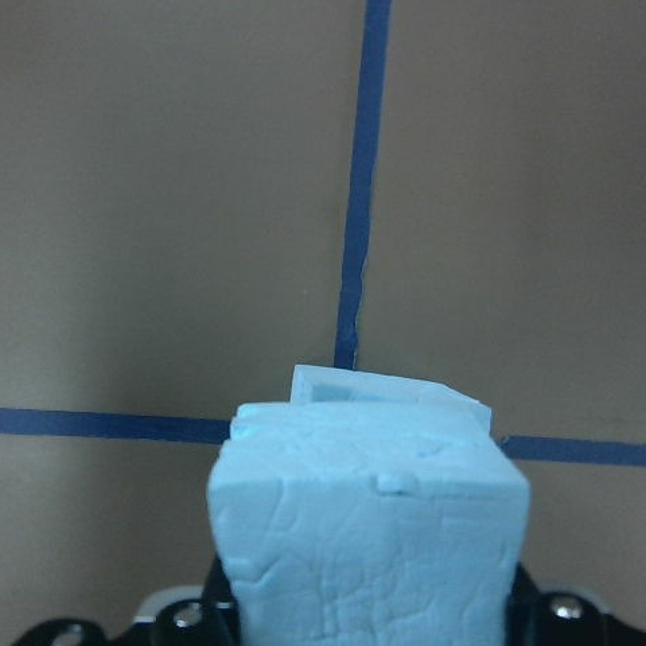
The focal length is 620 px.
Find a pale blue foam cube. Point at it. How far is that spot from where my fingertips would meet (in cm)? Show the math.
Where the fingertips would meet: pixel (356, 549), depth: about 16.0 cm
Pale blue foam cube: pixel (370, 540), depth: about 12.0 cm
Forward = object depth - fingertip depth = 12.0 - 16.0 = -4.0 cm
Right of the fingertips: about 0.0 cm
Down from the fingertips: about -1.6 cm
Total distance = sqrt(forward^2 + right^2 + down^2) = sqrt((-4.0)^2 + 0.0^2 + (-1.6)^2) = 4.3 cm
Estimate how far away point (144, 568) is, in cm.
25.2
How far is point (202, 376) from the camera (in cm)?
24.9
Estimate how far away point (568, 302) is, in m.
0.257
